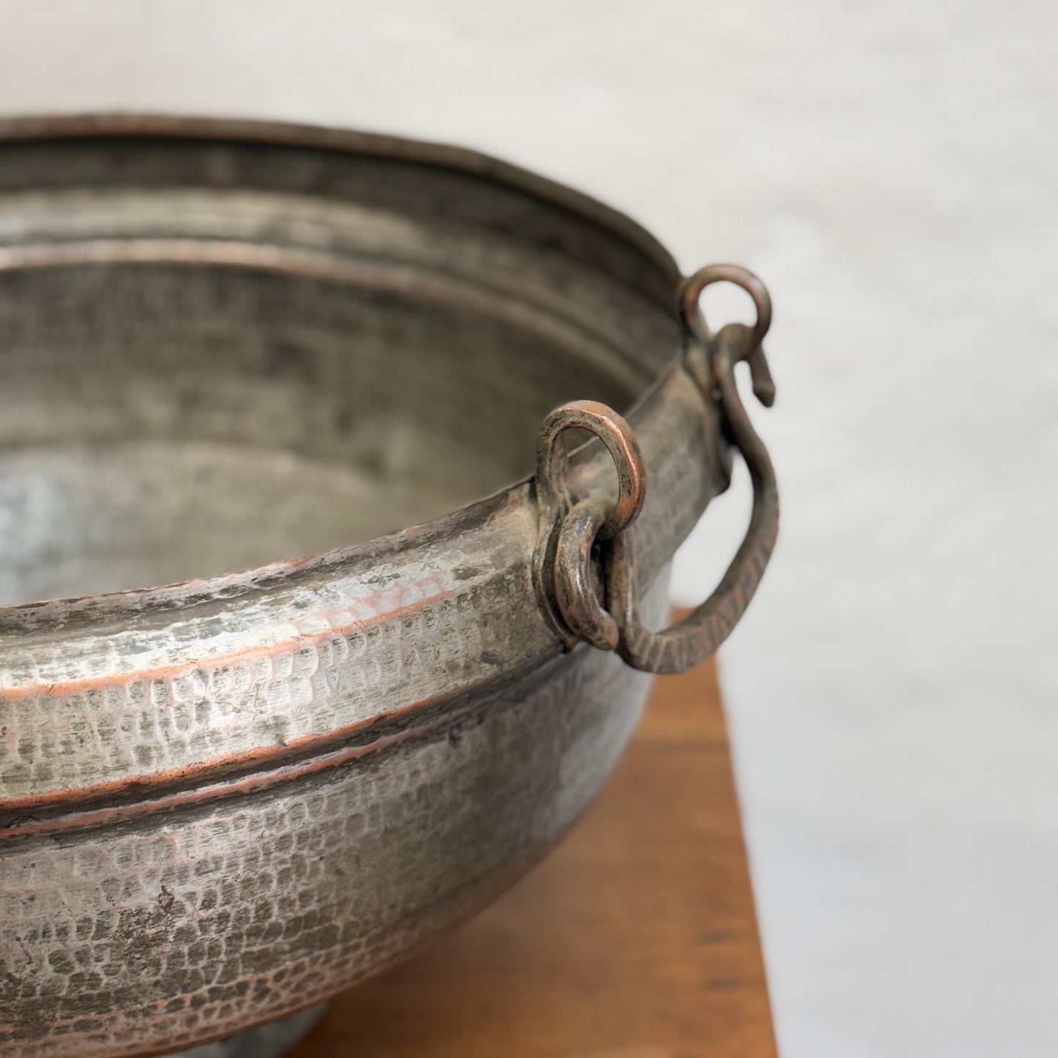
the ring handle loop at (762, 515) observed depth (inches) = 25
